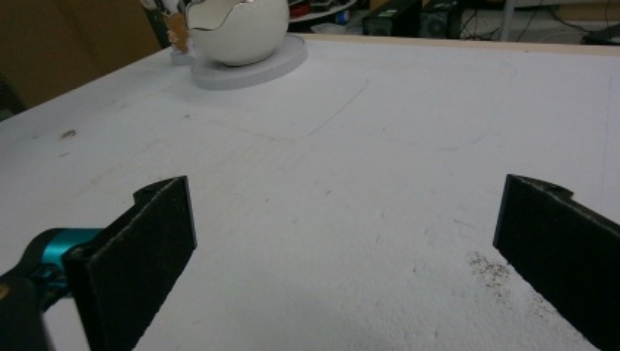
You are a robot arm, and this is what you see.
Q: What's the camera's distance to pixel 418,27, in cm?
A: Approx. 164 centimetres
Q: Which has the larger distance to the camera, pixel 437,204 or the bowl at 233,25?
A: The bowl at 233,25
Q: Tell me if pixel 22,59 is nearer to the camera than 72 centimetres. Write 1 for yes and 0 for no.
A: 0
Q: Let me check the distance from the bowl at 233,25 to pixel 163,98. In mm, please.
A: Approx. 139 millimetres
